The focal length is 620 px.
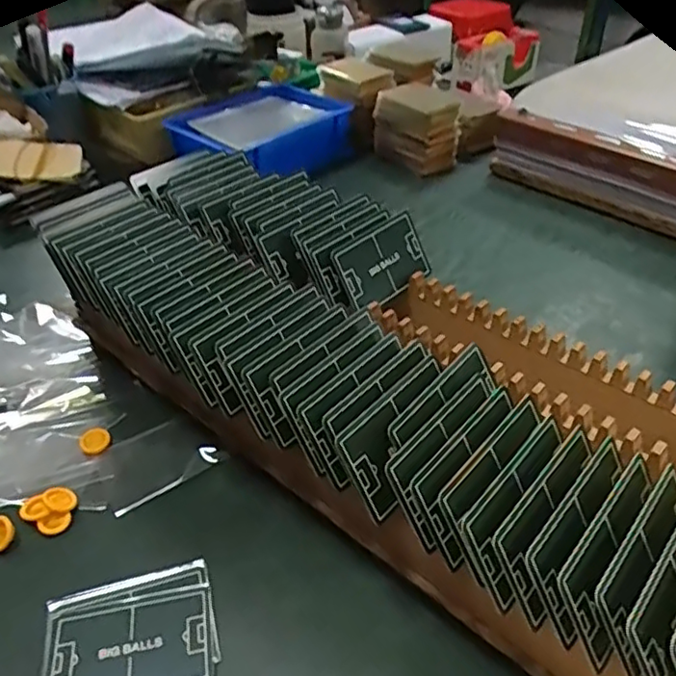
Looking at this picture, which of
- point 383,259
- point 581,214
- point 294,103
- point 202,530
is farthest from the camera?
point 294,103

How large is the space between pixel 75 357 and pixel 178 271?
0.157 m

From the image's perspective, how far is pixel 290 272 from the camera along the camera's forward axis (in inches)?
17.79

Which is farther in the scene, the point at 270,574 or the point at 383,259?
the point at 383,259

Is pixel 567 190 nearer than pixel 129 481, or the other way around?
pixel 129 481

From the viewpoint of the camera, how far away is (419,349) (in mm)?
344

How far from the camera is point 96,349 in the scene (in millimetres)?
510

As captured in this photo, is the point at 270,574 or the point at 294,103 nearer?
the point at 270,574

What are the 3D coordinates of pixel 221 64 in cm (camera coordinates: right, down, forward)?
(-15.8, -36.9, 83.2)

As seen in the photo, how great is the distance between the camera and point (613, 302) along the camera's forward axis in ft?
1.778

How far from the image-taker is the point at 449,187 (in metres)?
0.741

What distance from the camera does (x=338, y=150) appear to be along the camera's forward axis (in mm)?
810

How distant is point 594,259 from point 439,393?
1.184ft

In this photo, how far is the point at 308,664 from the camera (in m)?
0.326

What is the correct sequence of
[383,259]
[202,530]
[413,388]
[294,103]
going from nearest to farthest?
[413,388]
[202,530]
[383,259]
[294,103]

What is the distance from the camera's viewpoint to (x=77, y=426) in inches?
17.77

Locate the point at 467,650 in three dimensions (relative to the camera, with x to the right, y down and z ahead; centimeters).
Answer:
(6.8, 16.4, 32.5)

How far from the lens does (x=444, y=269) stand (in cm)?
59.5

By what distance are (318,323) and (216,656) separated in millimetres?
191

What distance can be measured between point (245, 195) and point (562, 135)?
1.223 ft

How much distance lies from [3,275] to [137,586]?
436 millimetres

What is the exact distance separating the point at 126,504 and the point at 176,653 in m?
0.109

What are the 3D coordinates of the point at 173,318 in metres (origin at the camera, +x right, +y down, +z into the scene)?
(-0.099, -0.012, 0.372)
